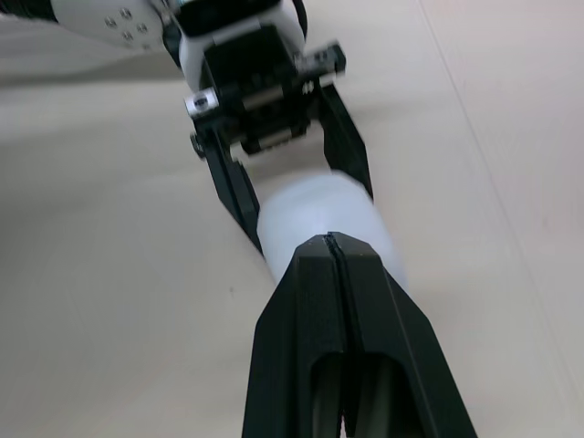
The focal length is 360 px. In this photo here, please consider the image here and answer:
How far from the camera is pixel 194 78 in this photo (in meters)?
0.174

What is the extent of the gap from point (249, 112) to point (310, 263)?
0.391 ft

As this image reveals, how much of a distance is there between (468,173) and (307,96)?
0.146m

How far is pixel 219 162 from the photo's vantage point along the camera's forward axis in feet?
0.555

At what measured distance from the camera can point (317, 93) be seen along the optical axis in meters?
0.173

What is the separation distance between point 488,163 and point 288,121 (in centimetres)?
16.2

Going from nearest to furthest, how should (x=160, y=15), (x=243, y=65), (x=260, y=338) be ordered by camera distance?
1. (x=260, y=338)
2. (x=243, y=65)
3. (x=160, y=15)

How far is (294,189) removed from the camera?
0.130 meters

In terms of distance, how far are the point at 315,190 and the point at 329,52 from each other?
0.080 meters

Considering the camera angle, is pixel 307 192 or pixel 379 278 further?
pixel 307 192

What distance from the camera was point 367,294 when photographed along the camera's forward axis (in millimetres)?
65

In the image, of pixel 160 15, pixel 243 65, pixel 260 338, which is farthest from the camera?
pixel 160 15

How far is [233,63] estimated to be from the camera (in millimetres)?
155

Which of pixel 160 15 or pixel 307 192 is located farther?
pixel 160 15

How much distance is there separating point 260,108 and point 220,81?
0.024 m

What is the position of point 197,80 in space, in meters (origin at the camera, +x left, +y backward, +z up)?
(0.047, -0.174, 0.068)

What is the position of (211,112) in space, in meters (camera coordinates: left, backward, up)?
(0.038, -0.163, 0.049)

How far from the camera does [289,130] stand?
192 mm

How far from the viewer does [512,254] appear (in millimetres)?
235

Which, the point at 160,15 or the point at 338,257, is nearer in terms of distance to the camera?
the point at 338,257

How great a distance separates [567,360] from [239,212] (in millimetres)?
215

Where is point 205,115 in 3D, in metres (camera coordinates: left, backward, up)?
(0.040, -0.163, 0.048)

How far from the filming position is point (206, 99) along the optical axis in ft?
0.532
